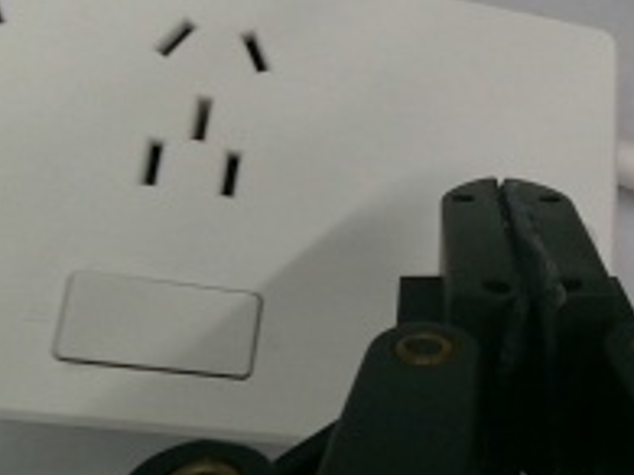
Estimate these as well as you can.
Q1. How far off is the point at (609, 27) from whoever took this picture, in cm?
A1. 16.3 cm

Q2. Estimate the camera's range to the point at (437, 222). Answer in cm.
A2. 12.4 cm

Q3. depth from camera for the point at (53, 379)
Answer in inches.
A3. 4.6 in

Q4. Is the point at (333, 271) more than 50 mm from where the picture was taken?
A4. yes

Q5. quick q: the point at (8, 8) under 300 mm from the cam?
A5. yes

